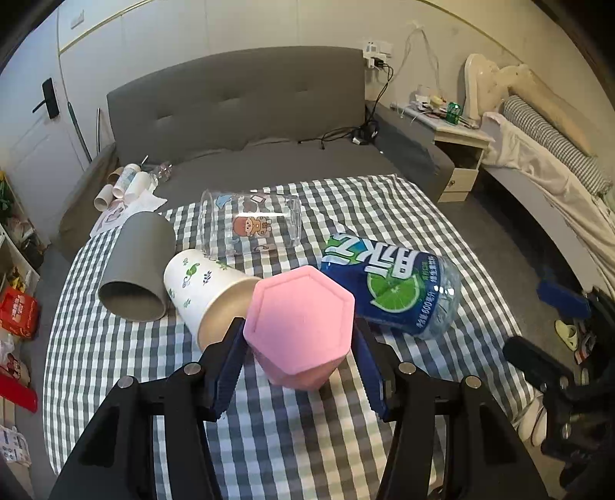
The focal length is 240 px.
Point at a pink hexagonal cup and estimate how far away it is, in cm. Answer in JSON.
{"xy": [298, 330], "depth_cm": 10.0}
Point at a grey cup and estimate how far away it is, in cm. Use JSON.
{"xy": [131, 289], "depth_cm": 21.3}
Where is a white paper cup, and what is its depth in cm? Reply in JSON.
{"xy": [208, 292], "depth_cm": 14.8}
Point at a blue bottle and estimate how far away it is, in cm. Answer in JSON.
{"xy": [408, 290], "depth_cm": 15.0}
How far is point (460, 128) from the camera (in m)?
0.80
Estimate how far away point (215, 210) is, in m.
0.21
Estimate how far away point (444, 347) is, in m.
0.18
